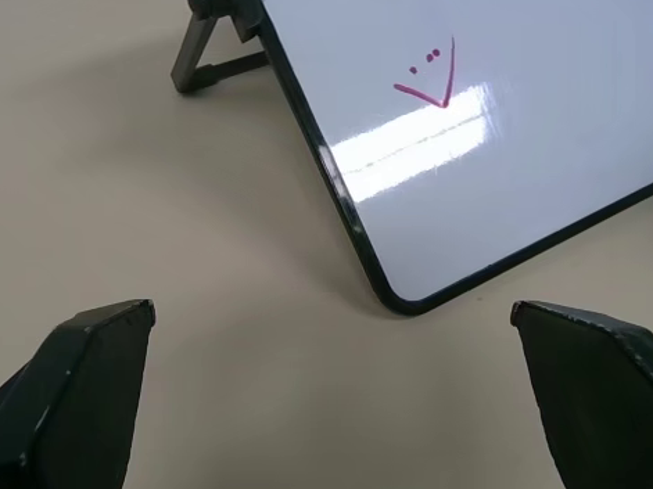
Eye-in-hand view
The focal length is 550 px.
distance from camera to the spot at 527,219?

20.6 centimeters

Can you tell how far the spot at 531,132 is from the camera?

21.1 centimeters

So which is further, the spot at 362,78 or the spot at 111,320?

The spot at 362,78

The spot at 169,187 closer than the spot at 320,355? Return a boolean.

False

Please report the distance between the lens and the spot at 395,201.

19.2 centimeters

